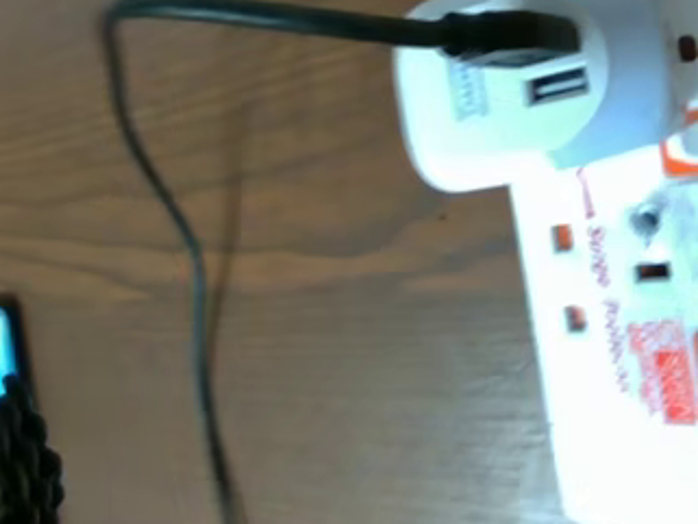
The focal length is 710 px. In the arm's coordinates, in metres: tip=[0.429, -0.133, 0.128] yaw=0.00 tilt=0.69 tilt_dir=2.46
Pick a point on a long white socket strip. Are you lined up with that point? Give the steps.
Long white socket strip: at (649, 229)
Going straight down, the gripper lands at: (597, 300)
Error right in the picture ≈ 0.013 m
Error up in the picture ≈ 0.019 m
Picture right, in the arm's axes = (cos(yaw), sin(yaw)) = (cos(0.00), sin(0.00)) = (1.000, 0.000)
Picture up, in the arm's axes = (-sin(yaw), cos(yaw)) = (0.000, 1.000)
Move = error right × picture right + error up × picture up = 0.013 × (1.000, 0.000) + 0.019 × (0.000, 1.000) = (0.013, 0.019) m
Goal = tip + move = (0.429, -0.133) + (0.013, 0.019) = (0.442, -0.114) m
Distance to move = √(0.013² + 0.019²) = 0.023 m
Lined up (within 0.02 m)? 0.023 ≥ 0.02, so no
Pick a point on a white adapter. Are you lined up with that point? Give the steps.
White adapter: at (503, 122)
Going straight down, the gripper lands at: (597, 300)
Error right in the picture ≈ -0.014 m
Error up in the picture ≈ 0.045 m
Picture right, in the arm's axes = (cos(yaw), sin(yaw)) = (cos(0.00), sin(0.00)) = (1.000, 0.000)
Picture up, in the arm's axes = (-sin(yaw), cos(yaw)) = (0.000, 1.000)
Move = error right × picture right + error up × picture up = -0.014 × (1.000, 0.000) + 0.045 × (0.000, 1.000) = (-0.014, 0.045) m
Goal = tip + move = (0.429, -0.133) + (-0.014, 0.045) = (0.415, -0.088) m
Distance to move = √((-0.014)² + 0.045²) = 0.047 m
Lined up (within 0.02 m)? 0.047 ≥ 0.02, so no
